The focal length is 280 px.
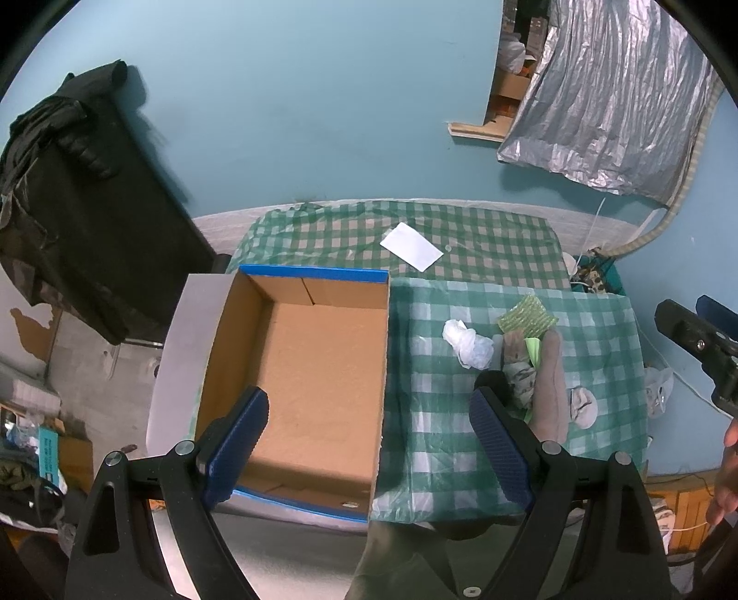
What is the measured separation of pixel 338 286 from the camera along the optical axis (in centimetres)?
40.6

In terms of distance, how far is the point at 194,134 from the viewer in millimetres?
642

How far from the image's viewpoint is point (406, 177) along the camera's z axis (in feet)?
2.833

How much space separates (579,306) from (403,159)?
2.164ft

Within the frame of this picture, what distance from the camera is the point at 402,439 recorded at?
37.2 cm

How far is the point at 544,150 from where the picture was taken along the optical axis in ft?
2.084

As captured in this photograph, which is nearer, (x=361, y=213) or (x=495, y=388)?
(x=495, y=388)

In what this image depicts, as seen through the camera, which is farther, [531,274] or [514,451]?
[531,274]

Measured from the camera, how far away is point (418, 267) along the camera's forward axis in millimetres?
871

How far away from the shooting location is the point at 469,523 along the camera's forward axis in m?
0.313

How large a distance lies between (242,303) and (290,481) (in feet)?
0.907

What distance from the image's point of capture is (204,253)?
44.04 inches

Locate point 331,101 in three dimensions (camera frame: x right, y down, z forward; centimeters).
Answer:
(-9.7, -56.5, 60.8)

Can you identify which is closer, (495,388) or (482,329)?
(495,388)

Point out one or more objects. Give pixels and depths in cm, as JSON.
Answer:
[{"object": "green checked table", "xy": [434, 416], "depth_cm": 38.4}, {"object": "long brownish-grey sock", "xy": [551, 379], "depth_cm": 31.4}, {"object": "small white sock", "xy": [584, 409], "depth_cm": 32.6}]

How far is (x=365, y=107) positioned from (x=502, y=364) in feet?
2.339

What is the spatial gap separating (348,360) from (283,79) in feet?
2.338

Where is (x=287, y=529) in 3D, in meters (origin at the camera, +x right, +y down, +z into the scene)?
(-0.295, 0.800, 0.775)
